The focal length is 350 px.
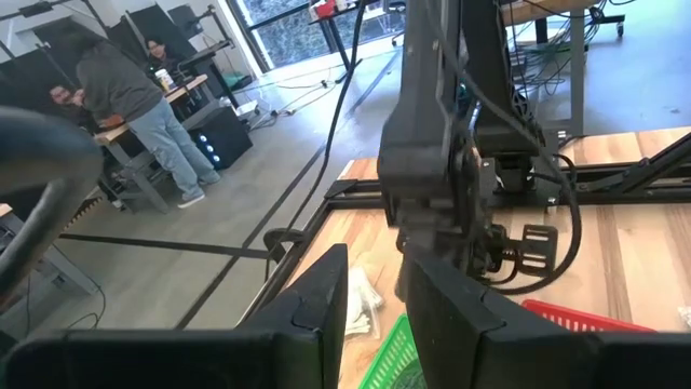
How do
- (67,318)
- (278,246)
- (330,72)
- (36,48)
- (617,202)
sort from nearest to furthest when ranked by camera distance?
(617,202) → (278,246) → (67,318) → (36,48) → (330,72)

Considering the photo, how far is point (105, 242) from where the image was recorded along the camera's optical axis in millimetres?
3414

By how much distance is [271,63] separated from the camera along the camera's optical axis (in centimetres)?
549.0

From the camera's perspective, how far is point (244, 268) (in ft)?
7.277

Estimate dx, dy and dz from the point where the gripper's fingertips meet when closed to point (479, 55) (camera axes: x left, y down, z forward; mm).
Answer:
(-149, -190, 309)

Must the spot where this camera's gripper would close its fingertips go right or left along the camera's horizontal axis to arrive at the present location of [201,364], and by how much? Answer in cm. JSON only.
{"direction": "left", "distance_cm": 2.5}

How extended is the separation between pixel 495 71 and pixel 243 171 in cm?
333.1

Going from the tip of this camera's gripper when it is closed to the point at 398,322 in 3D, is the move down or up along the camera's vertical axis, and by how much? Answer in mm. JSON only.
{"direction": "down", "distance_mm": 128}

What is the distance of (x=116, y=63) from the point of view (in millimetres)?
2653

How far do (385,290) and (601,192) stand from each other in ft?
1.130

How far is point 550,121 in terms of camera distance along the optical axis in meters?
2.107

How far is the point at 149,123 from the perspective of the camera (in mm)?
2835

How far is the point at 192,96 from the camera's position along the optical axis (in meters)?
3.766

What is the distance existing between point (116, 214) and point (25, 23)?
195.7 cm

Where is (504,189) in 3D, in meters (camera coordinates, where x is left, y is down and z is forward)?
(-0.256, -0.013, 0.567)

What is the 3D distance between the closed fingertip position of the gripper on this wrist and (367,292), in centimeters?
44.6

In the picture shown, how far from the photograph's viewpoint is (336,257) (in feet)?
0.304

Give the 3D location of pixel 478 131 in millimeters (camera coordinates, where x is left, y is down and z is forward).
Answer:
(-187, -95, 496)

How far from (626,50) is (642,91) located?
0.661 m

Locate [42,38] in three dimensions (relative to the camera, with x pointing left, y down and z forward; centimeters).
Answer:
(271.7, -142.0, 308.4)

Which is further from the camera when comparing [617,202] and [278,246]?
[278,246]

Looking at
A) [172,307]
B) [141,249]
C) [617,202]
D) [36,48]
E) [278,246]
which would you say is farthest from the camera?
[36,48]

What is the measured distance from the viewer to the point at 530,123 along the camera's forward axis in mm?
477

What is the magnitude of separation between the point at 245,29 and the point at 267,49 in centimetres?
40.3

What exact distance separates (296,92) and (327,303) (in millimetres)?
5139

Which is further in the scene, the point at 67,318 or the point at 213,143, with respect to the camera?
the point at 213,143

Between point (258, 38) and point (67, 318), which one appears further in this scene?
point (258, 38)
